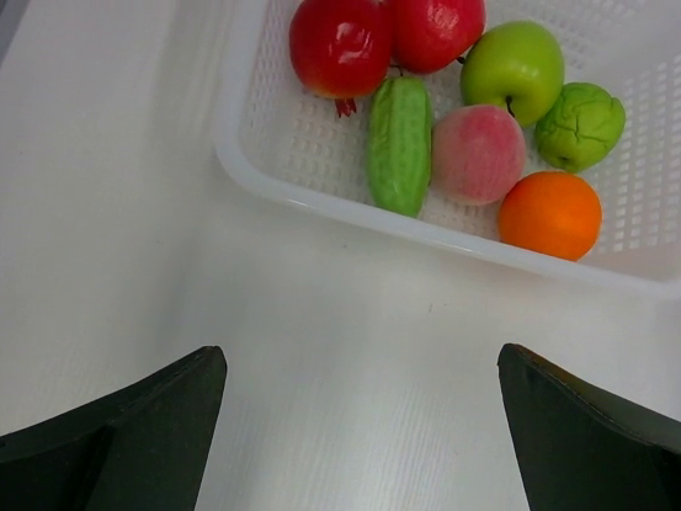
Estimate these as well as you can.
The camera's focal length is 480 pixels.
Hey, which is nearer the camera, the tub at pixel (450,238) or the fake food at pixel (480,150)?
the tub

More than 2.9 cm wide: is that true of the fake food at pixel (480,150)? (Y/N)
Y

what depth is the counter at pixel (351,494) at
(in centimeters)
approx. 35.6 cm

